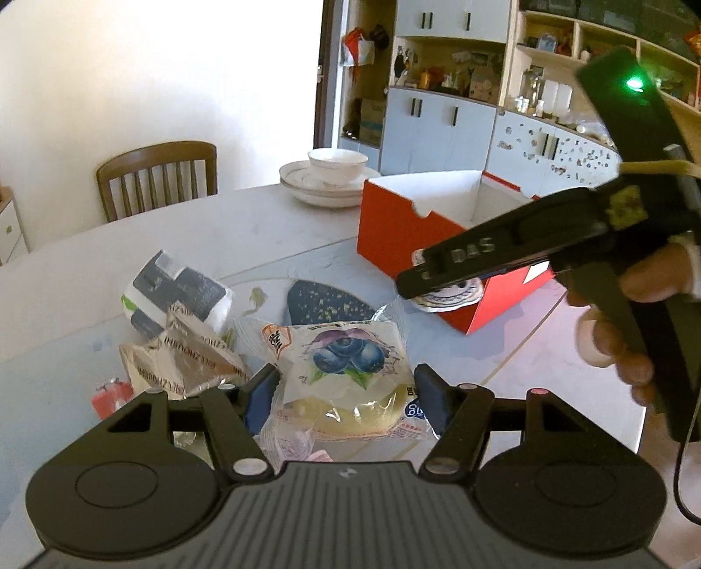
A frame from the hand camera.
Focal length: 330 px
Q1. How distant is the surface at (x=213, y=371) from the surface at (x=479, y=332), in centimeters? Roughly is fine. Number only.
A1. 28

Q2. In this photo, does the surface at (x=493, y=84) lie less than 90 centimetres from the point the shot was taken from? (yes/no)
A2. no

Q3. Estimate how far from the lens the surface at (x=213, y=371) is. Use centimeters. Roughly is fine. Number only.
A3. 24

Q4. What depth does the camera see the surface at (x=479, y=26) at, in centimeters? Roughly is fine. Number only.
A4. 151

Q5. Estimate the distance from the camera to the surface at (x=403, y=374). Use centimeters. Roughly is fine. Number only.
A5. 13

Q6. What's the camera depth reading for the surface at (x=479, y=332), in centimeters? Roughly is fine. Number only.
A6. 35

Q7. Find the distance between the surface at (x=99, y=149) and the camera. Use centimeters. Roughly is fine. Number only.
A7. 83

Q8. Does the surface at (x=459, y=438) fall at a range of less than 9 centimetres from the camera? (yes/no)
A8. yes

